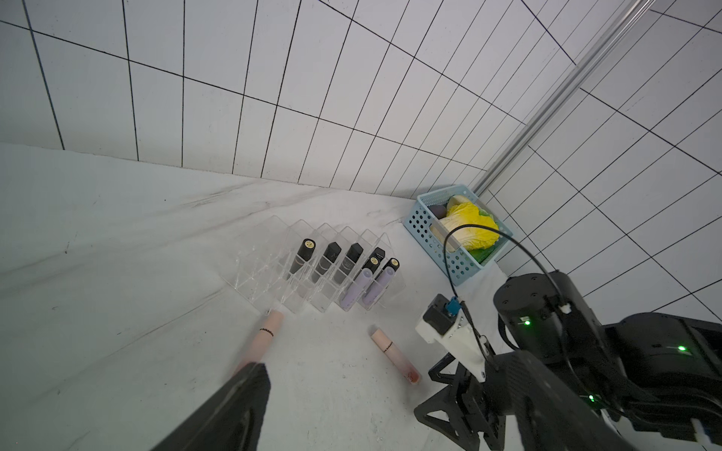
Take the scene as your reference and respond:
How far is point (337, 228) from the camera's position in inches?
20.13

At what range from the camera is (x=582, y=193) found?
64.0 centimetres

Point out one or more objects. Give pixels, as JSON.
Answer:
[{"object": "clear stepped organizer", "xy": [250, 281]}]

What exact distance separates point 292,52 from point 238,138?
161 millimetres

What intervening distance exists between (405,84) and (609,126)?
1.663 ft

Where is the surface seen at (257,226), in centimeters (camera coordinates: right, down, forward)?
(-19.2, 0.0, 41.9)

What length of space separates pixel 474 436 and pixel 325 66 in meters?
0.51

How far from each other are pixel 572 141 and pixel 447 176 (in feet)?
1.05

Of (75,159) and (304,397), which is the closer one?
(304,397)

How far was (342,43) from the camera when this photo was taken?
0.41 meters

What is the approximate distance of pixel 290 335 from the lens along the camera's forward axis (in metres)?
0.33

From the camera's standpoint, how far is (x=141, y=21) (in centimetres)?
30.3

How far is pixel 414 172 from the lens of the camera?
0.69 meters

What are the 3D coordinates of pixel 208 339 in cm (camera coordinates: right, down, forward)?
(-18.8, 12.0, 28.8)

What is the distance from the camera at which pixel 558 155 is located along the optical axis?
68.7 centimetres

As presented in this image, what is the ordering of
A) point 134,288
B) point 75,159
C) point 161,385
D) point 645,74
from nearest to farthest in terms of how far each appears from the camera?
point 161,385
point 134,288
point 75,159
point 645,74

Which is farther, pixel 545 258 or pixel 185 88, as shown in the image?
pixel 545 258

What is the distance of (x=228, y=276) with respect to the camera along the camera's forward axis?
1.124ft
